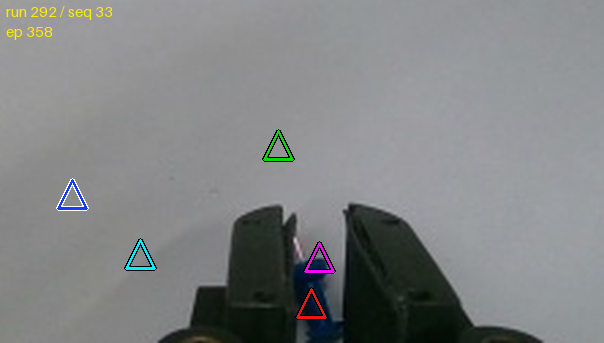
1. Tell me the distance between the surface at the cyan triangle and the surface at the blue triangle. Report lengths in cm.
2.0
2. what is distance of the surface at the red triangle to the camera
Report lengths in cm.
9.3
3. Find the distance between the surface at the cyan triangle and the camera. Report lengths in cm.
11.1
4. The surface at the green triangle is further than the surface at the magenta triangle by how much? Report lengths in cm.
2.5
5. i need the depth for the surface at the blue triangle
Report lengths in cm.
11.7
